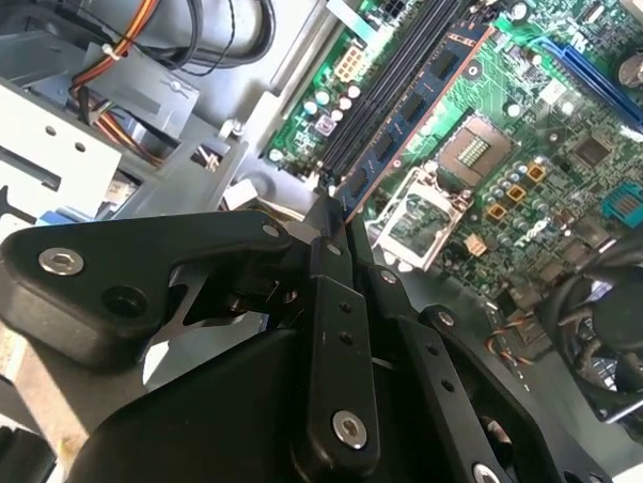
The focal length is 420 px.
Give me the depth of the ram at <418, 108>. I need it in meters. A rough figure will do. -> 0.15 m
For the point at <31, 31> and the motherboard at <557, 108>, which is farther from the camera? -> the motherboard at <557, 108>
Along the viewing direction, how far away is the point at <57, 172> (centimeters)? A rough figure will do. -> 15 cm
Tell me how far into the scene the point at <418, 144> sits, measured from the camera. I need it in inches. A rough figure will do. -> 11 in
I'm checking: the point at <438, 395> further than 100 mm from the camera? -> no
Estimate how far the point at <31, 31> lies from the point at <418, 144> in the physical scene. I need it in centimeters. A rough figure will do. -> 23 cm
